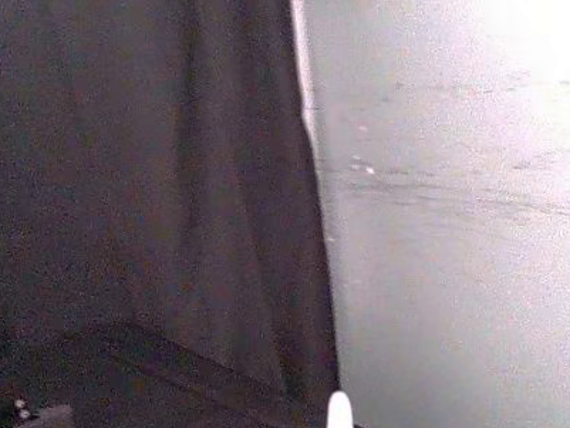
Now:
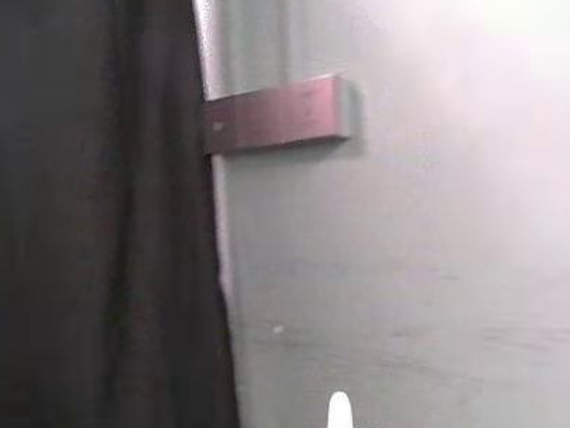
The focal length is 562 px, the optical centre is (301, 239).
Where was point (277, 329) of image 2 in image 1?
[370, 170]
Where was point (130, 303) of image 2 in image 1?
[203, 146]
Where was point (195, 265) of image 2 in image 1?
[273, 100]
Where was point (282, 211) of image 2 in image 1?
[372, 26]
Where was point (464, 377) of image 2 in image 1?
out of view
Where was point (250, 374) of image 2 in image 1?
[340, 224]
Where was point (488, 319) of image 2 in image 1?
out of view
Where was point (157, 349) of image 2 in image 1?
[236, 196]
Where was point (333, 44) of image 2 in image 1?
out of view
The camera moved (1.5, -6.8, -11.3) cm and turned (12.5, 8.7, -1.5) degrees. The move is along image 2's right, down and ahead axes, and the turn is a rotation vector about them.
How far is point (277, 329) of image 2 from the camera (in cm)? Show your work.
In image 1: (370, 170)
Lens distortion: small
Without the rotation = (370, 170) rotated by (-12.5, -8.7, 1.5) degrees = (284, 294)
Shift in y = 294 − 329 = -35 px
Pixels from centre = 294 − 239 = 55 px
Depth = (focal length × move down − pixels from centre × move ahead) / shift = (562 × (-6.8) − 55 × (-11.3)) / (-35) = (-3821.6 − (-621.5)) / (-35) = -3200.1 / (-35) = 91.4 cm
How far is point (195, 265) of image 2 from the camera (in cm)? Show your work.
In image 1: (273, 100)
Lens distortion: small
Without the rotation = (273, 100) rotated by (-12.5, -8.7, 1.5) degrees = (190, 222)
Shift in y = 222 − 265 = -43 px
Pixels from centre = 222 − 239 = -17 px
Depth = (focal length × move down − pixels from centre × move ahead) / shift = (562 × (-6.8) − (-17) × (-11.3)) / (-43) = (-3821.6 − 192.1) / (-43) = -4013.7 / (-43) = 93.3 cm
